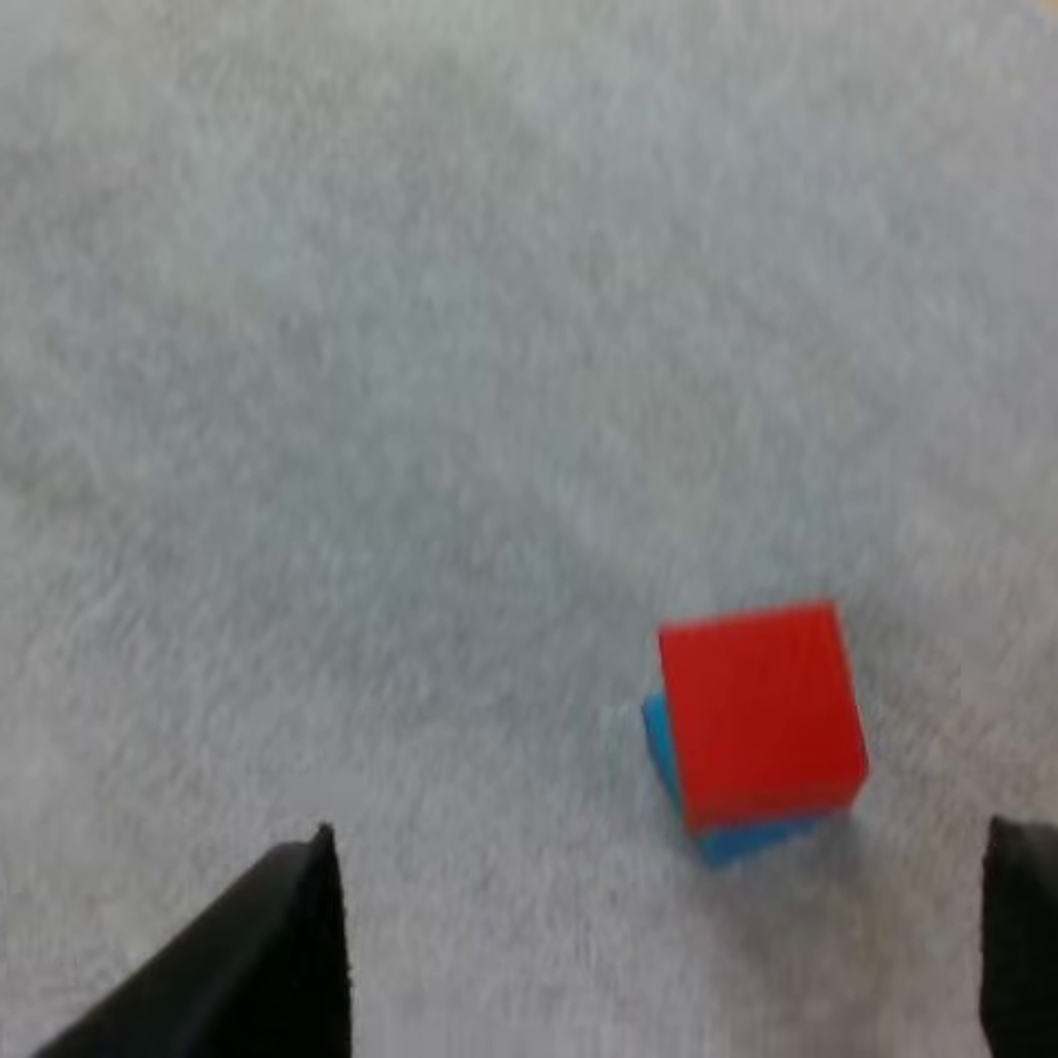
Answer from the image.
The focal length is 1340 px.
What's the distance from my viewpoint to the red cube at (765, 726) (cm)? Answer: The camera is 28.1 centimeters from the red cube at (765, 726).
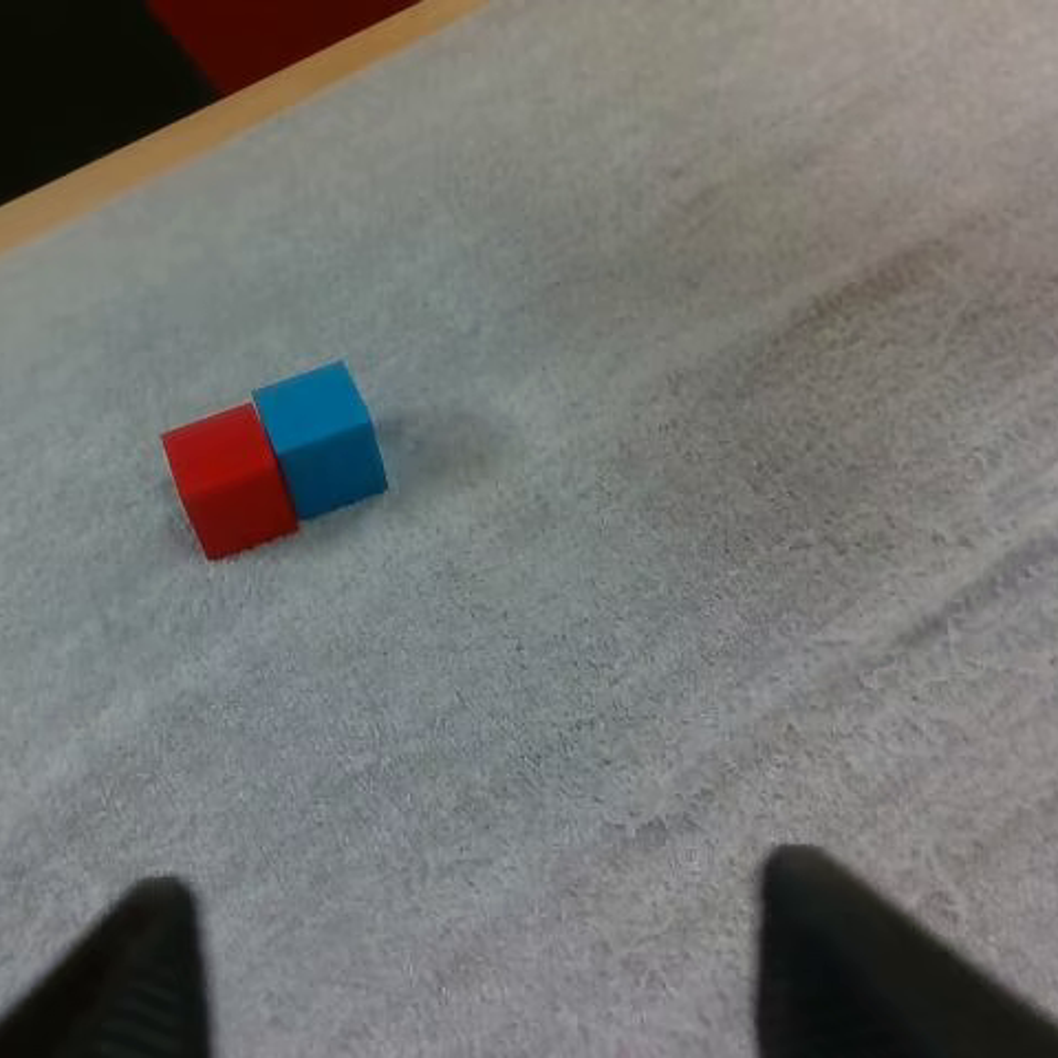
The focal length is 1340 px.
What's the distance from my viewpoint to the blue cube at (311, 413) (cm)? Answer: The camera is 52.3 centimeters from the blue cube at (311, 413).
